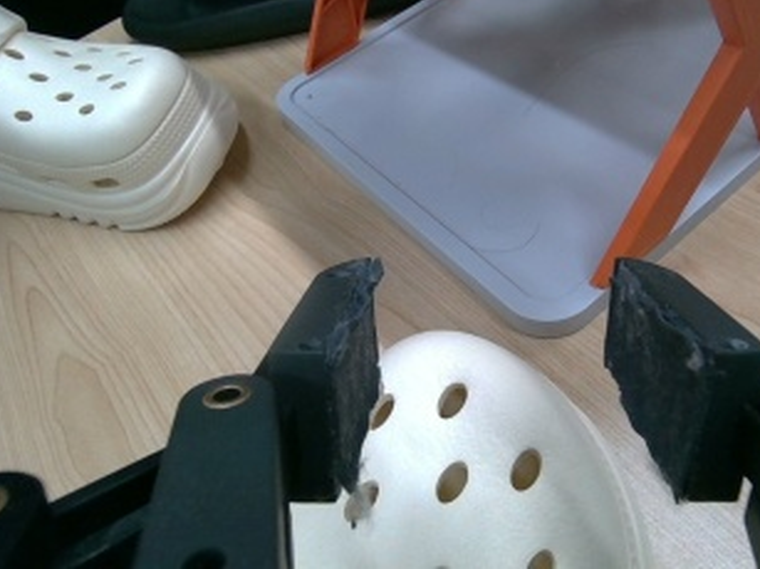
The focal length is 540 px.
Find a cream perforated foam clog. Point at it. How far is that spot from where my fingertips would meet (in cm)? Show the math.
Where the fingertips would meet: pixel (492, 303), depth ~ 11.2 cm
Cream perforated foam clog: pixel (80, 129), depth ~ 25.4 cm
Ahead = object depth - fingertip depth = 25.4 - 11.2 = 14.2 cm
Right of the fingertips ~ -18.4 cm
Down from the fingertips ~ -7.4 cm
Distance = sqrt(ahead**2 + right**2 + down**2) = sqrt(14.2**2 + (-18.4)**2 + (-7.4)**2) = 24.4 cm
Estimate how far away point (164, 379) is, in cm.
23.5
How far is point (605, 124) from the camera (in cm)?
26.3
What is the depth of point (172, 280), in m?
0.270
